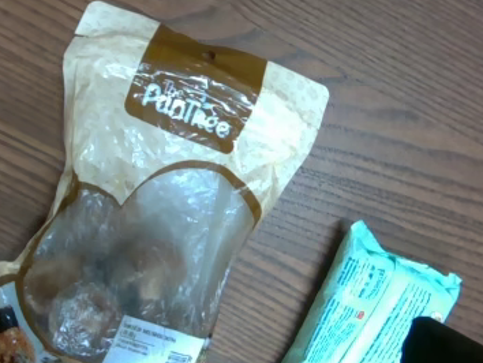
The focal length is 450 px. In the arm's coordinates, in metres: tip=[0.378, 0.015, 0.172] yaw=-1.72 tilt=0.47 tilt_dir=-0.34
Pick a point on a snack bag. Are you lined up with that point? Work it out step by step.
Snack bag: at (161, 193)
Where the gripper would land: (161, 243)
Gap right in the image ≈ 0.000 m
Gap up in the image ≈ 0.027 m
Image right, in the arm's axes = (cos(yaw), sin(yaw)) = (cos(-1.72), sin(-1.72)) = (-0.149, -0.989)
Image up, in the arm's axes = (-sin(yaw), cos(yaw)) = (0.989, -0.149)
Move = gap right × image right + gap up × image up = 0.000 × (-0.149, -0.989) + 0.027 × (0.989, -0.149) = (0.027, -0.004) m
New position = tip + move = (0.378, 0.015) + (0.027, -0.004) = (0.405, 0.011) m
Length of the move = √(0.027² + (-0.004)²) = 0.027 m
Lined up (within 0.02 m)? 0.027 ≥ 0.02, so no
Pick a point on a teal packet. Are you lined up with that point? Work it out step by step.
Teal packet: at (364, 330)
Where the gripper would land: (161, 243)
Gap right in the image ≈ 0.119 m
Gap up in the image ≈ -0.053 m
Image right, in the arm's axes = (cos(yaw), sin(yaw)) = (cos(-1.72), sin(-1.72)) = (-0.149, -0.989)
Image up, in the arm's axes = (-sin(yaw), cos(yaw)) = (0.989, -0.149)
Move = gap right × image right + gap up × image up = 0.119 × (-0.149, -0.989) + (-0.053) × (0.989, -0.149) = (-0.070, -0.110) m
New position = tip + move = (0.378, 0.015) + (-0.070, -0.110) = (0.308, -0.095) m
Length of the move = √((-0.070)² + (-0.110)²) = 0.130 m
Lined up (within 0.02 m)? 0.130 ≥ 0.02, so no
